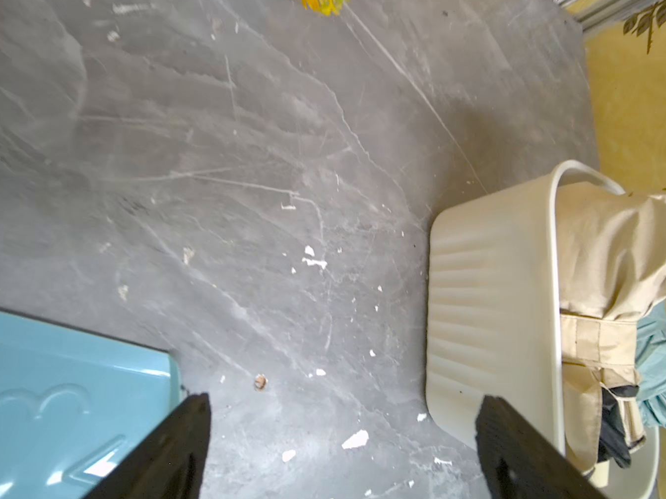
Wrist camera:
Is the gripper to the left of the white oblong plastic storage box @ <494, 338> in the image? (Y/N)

Y

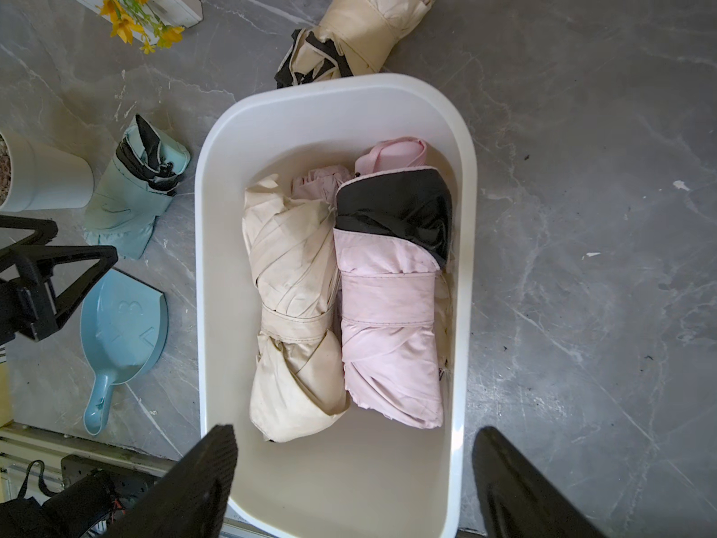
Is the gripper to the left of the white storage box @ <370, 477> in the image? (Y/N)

Y

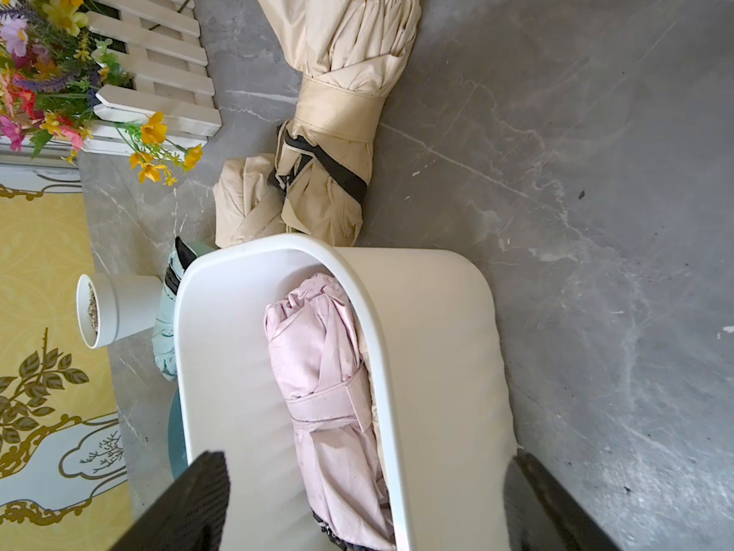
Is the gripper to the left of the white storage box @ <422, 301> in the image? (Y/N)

Y

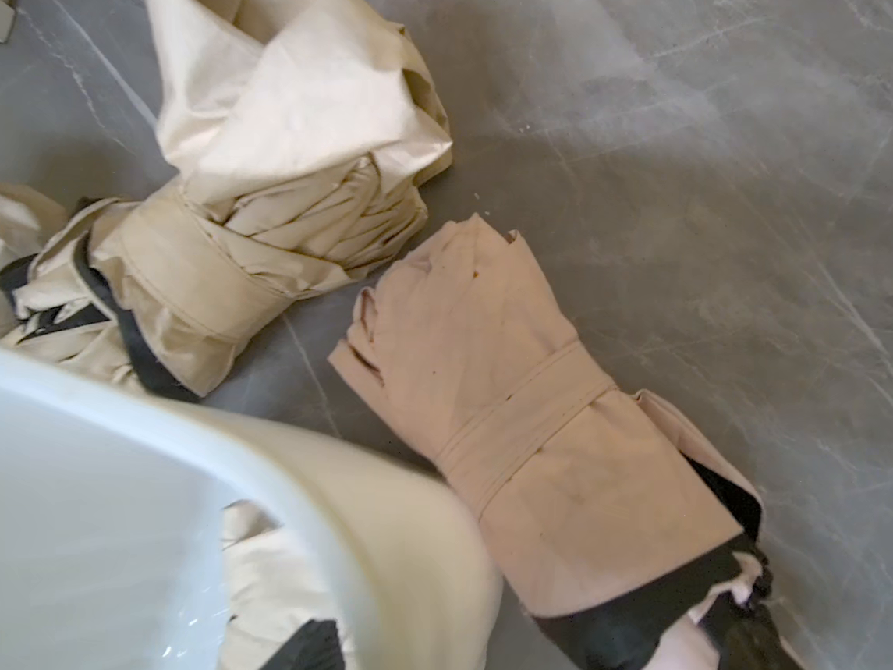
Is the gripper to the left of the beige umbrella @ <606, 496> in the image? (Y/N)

Y

